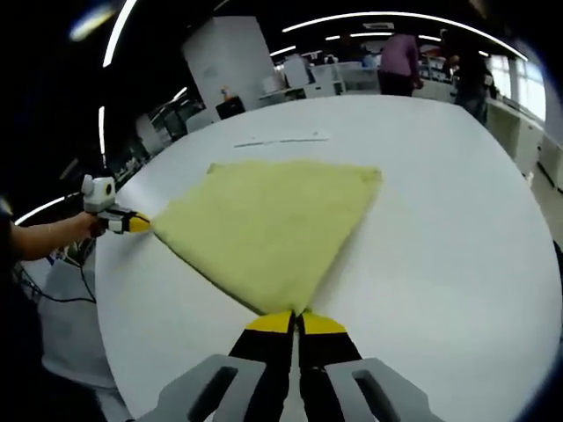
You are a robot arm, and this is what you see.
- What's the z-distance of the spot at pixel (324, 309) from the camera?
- 5.2 inches.
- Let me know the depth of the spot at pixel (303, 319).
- 3.9 inches.
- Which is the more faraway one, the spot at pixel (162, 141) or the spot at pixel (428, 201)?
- The spot at pixel (162, 141).
